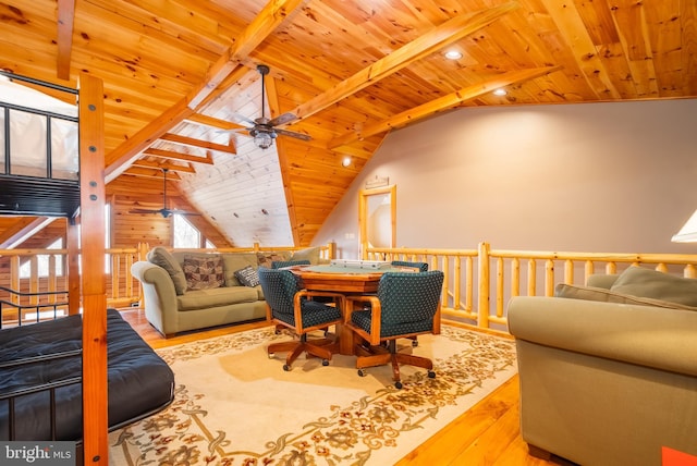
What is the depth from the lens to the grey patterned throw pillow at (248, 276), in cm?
411.7
